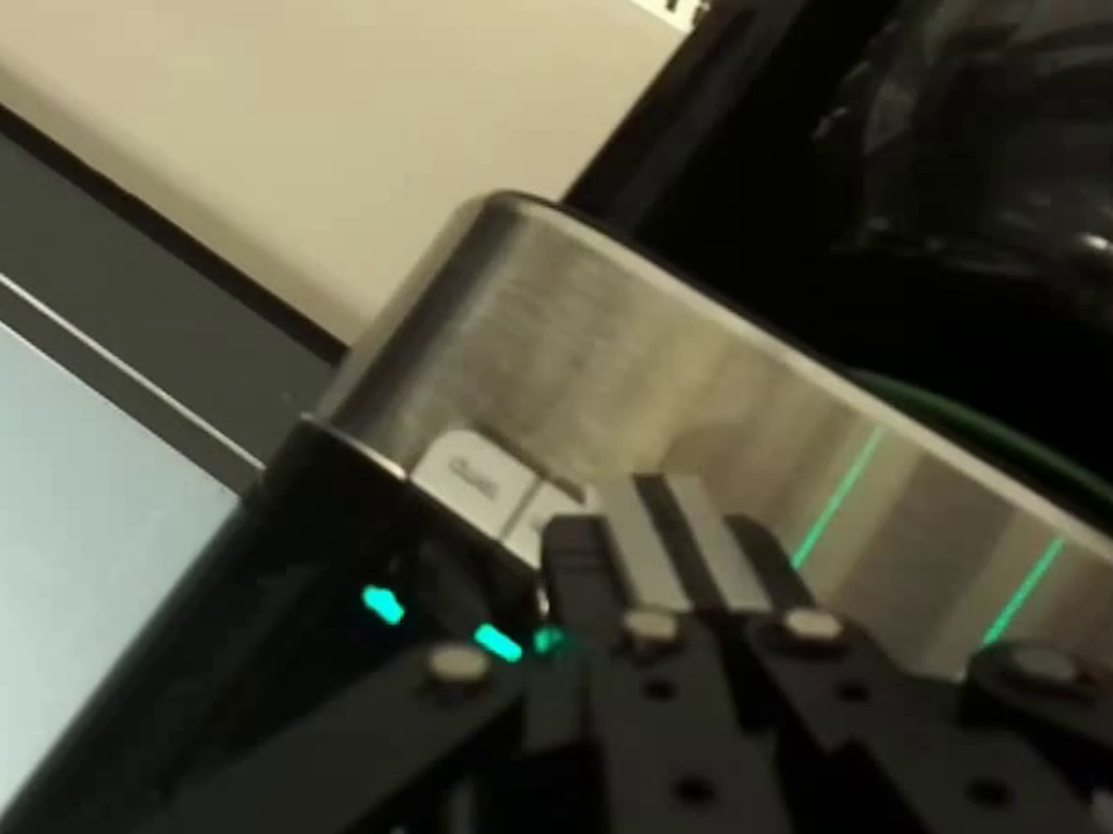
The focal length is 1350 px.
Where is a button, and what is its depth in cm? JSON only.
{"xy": [465, 474], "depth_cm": 18.5}
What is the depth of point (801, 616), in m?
0.132
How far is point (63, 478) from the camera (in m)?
0.585
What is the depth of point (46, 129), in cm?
57.1
